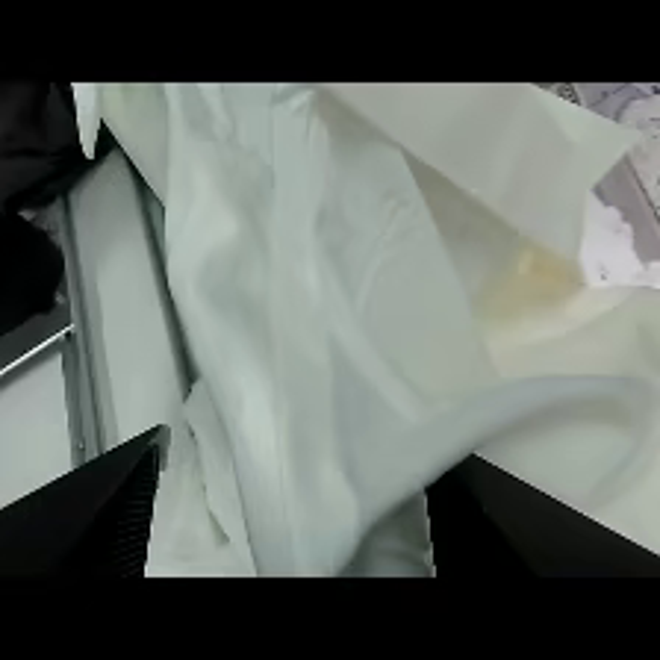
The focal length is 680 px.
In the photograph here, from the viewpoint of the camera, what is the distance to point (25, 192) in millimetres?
714

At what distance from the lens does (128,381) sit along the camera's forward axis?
550 millimetres

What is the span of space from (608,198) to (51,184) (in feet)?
1.822

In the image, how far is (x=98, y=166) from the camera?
29.01 inches

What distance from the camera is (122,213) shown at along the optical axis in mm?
672

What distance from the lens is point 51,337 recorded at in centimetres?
60.9

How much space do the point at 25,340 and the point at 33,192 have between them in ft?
0.634

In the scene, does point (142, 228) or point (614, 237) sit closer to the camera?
point (614, 237)

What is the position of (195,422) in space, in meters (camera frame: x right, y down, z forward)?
(-0.063, 0.039, 0.469)

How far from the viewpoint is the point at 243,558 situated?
417 millimetres

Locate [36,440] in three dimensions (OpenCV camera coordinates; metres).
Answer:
(-0.208, 0.062, 0.564)

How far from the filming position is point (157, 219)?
2.112 feet

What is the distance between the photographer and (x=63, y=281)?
0.651 m

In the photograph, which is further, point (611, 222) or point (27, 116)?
point (27, 116)

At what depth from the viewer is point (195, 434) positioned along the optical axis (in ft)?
1.540

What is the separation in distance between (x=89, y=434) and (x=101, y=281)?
166 mm

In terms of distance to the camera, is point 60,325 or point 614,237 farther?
point 60,325

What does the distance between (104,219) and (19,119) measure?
12.5cm

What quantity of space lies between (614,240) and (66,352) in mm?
443

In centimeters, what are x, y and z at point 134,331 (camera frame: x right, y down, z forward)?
(-13.0, -3.0, 57.7)

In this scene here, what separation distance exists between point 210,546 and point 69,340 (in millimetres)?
266
